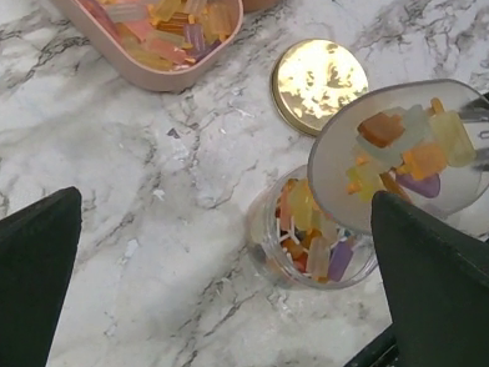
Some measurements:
<question>Relative to my gripper, is the gold lid on the left or the right?</question>
<answer>right</answer>
<question>Ignoring left-right and up-down, how far ahead of the fingers along the gripper's pointing direction is the gold lid? (Unit: mm)</question>
<answer>213</answer>
